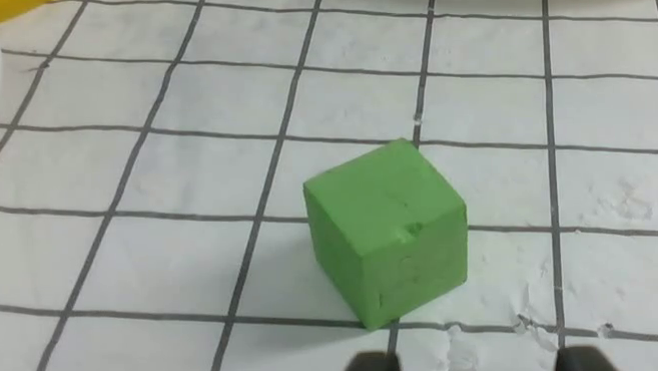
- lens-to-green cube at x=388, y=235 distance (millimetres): 239
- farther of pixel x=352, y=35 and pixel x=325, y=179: pixel x=352, y=35
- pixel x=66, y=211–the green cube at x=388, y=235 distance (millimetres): 120
